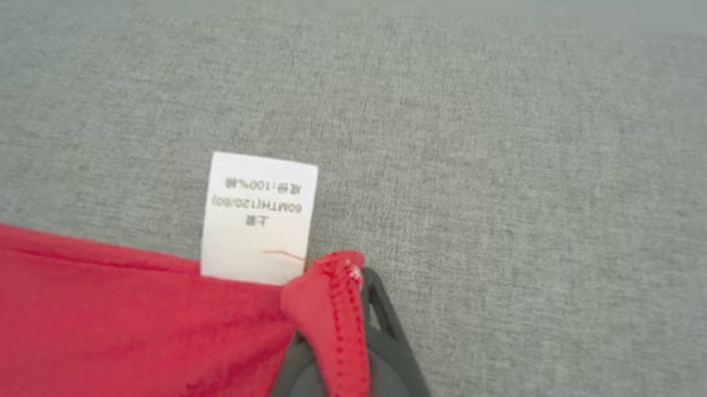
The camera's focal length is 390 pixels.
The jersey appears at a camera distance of 10.1 cm.
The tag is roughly 2.8 cm across.
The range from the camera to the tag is 10.4 cm.
